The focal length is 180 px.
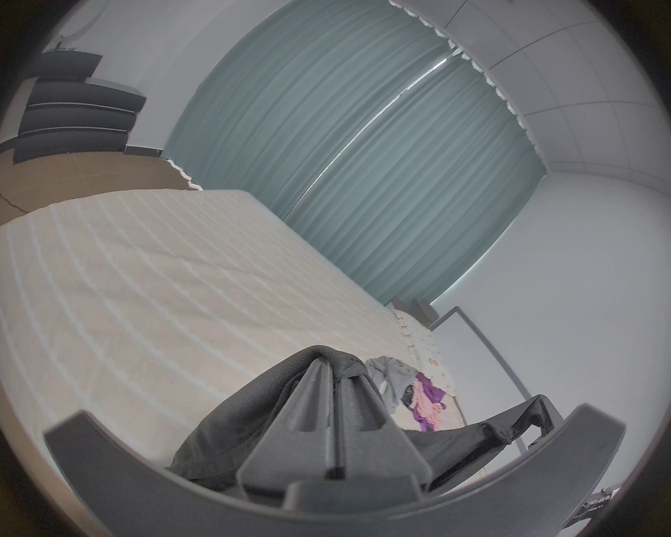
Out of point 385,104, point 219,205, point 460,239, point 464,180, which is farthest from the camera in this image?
point 460,239

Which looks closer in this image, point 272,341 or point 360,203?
point 272,341

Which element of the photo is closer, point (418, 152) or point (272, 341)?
point (272, 341)

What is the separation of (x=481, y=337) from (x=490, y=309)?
263 millimetres

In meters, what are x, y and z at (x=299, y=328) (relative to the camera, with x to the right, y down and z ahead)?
(-0.115, 0.196, 0.571)

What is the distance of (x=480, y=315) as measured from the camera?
1.241 metres

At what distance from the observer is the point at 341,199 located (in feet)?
4.855

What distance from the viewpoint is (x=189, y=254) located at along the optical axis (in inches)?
17.15

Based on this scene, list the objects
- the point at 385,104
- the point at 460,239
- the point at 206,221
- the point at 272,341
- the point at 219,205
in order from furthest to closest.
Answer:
the point at 460,239 → the point at 385,104 → the point at 219,205 → the point at 206,221 → the point at 272,341

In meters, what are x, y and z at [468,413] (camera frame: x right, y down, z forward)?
(0.864, 0.934, 0.798)

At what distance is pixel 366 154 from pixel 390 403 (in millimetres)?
1616

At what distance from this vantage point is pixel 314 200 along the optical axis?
1488mm

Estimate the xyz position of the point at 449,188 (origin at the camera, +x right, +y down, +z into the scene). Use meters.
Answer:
(1.038, -0.719, 1.392)

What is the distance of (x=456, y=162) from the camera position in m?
1.297

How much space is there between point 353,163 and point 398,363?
1.436 meters

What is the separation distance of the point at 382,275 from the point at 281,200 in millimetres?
1170

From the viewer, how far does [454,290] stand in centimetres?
166.7

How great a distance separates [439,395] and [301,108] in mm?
2110

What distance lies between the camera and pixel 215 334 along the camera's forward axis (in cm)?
34.6

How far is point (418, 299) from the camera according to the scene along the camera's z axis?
1.843 meters

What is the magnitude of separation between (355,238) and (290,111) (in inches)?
49.30

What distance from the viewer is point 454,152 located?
1.265 metres
